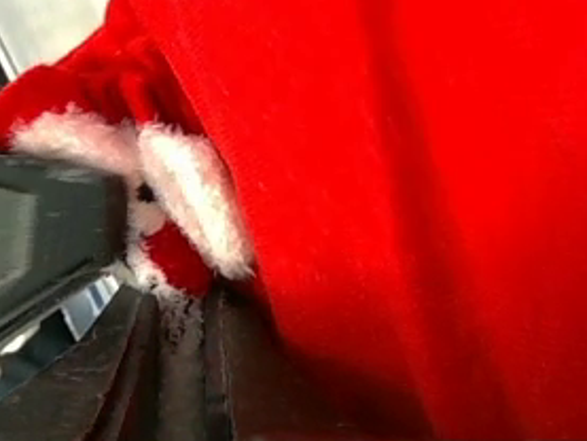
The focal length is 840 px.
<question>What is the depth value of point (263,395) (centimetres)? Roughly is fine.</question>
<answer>9 centimetres.</answer>
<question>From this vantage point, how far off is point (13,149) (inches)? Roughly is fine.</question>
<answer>5 inches.</answer>
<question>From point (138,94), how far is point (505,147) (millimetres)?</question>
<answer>65 millimetres.</answer>
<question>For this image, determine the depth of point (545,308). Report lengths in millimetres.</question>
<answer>90 millimetres.</answer>
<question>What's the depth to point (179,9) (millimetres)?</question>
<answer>114 millimetres.</answer>
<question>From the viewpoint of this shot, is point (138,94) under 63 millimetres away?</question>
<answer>No.</answer>
